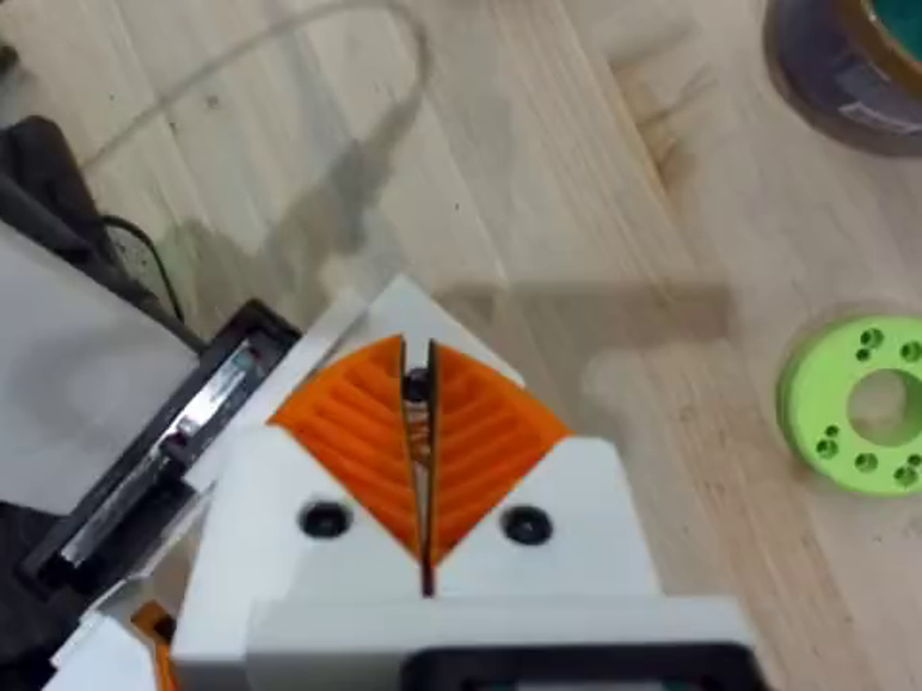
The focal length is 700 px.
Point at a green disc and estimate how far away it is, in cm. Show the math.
Position in the image: (892, 461)
Opposite edges: (881, 317), (881, 494)
Apparent span = 494 - 317 = 177 px
Physical span ≈ 8.6 cm
Distance = focal length * physical span / apparent span = 700 * 8.6 / 177 = 34.0 cm
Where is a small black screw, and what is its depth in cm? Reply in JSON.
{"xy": [525, 519], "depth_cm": 11.5}
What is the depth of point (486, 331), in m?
0.377
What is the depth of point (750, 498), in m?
0.367
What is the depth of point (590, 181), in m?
0.366
